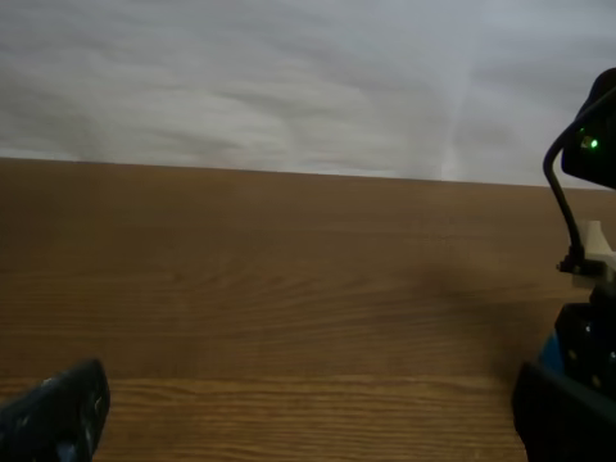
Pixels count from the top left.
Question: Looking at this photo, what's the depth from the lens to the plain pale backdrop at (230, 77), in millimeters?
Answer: 567

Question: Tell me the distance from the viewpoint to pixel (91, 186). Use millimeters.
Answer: 548

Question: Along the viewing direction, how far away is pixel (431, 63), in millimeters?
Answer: 574

